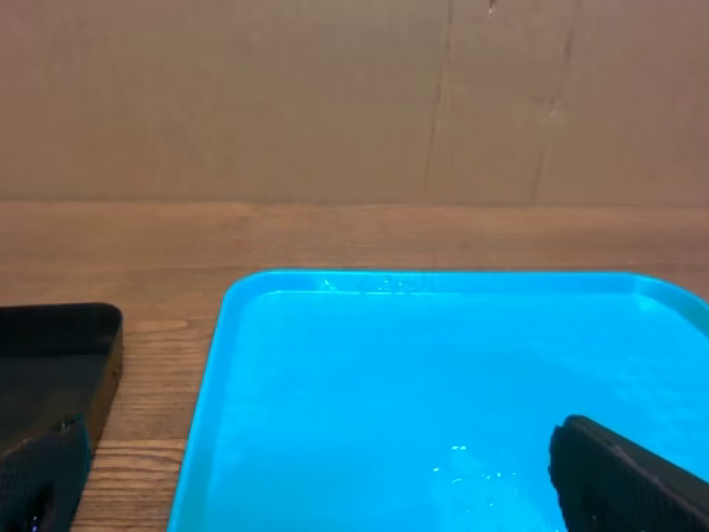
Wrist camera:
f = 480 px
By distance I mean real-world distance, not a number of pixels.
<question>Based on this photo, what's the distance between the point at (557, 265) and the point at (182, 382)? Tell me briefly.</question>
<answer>Roughly 0.384 m.</answer>
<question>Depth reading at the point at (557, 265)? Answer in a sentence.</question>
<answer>The point at (557, 265) sits about 0.507 m away.</answer>
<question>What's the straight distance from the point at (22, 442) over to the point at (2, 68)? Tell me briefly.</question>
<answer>Looks like 0.610 m.</answer>
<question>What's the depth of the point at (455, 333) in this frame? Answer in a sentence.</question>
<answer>It's 0.390 m away.</answer>
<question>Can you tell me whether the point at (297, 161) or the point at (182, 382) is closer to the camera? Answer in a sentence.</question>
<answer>The point at (182, 382) is closest.</answer>
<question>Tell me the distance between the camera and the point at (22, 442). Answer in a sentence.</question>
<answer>I'd say 0.072 m.</answer>
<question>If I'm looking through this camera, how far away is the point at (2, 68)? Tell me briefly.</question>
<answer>About 0.509 m.</answer>
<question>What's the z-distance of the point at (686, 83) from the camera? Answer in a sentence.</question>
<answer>Its depth is about 0.597 m.</answer>
